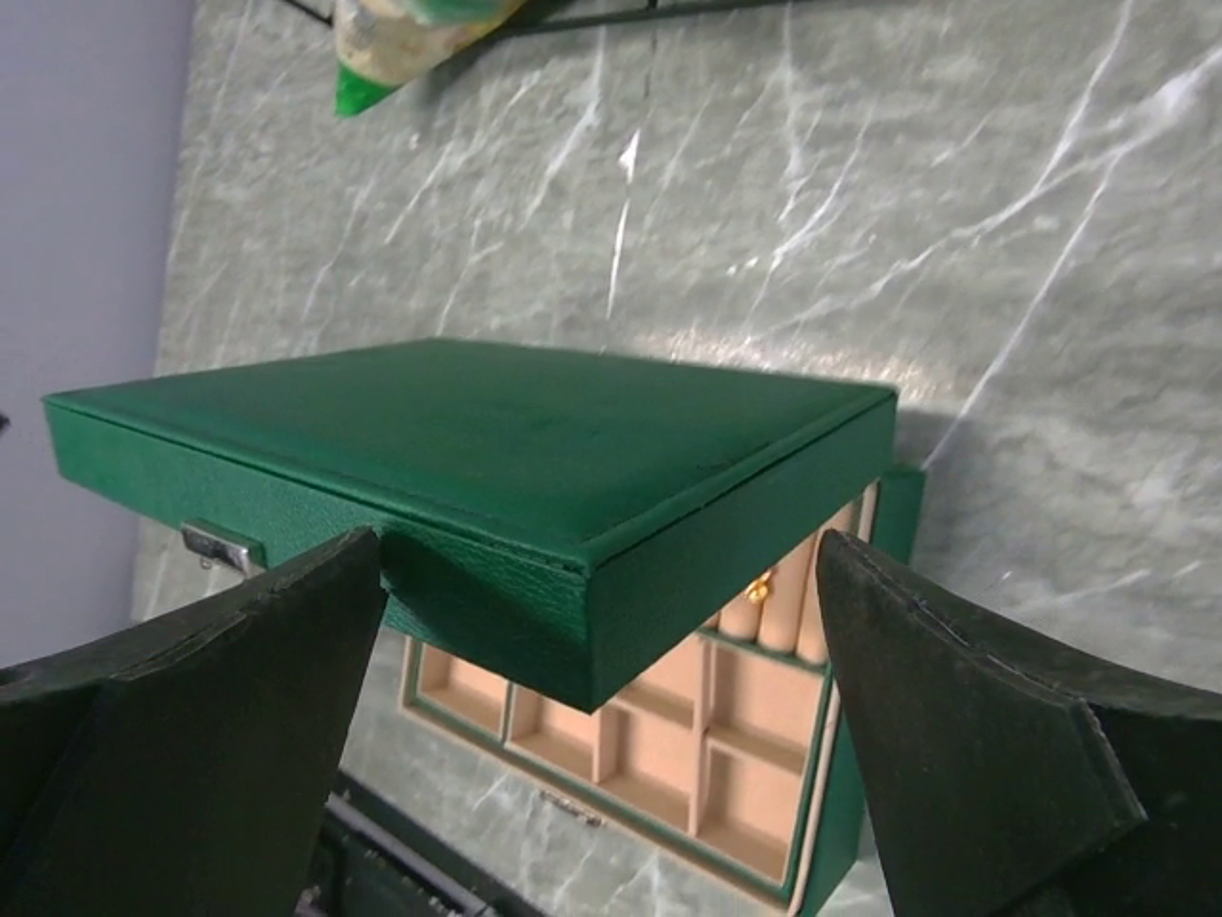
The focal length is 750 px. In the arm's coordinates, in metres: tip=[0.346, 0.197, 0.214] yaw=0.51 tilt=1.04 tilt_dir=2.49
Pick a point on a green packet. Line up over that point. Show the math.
Green packet: at (388, 39)
Going straight down, the gripper lands at: (599, 547)
Gap right in the picture ~ -0.248 m
Gap up in the picture ~ 0.258 m
Picture right, in the arm's axes = (cos(yaw), sin(yaw)) = (cos(0.51), sin(0.51)) = (0.873, 0.488)
Picture up, in the arm's axes = (-sin(yaw), cos(yaw)) = (-0.488, 0.873)
Move = gap right * picture right + gap up * picture up = -0.248 * (0.873, 0.488) + 0.258 * (-0.488, 0.873) = (-0.342, 0.104) m
Goal = tip + move = (0.346, 0.197) + (-0.342, 0.104) = (0.004, 0.301) m
Distance to move = sqrt((-0.342)**2 + 0.104**2) = 0.357 m
Lined up before the move (within 0.02 m)? 0.357 >= 0.02, so no
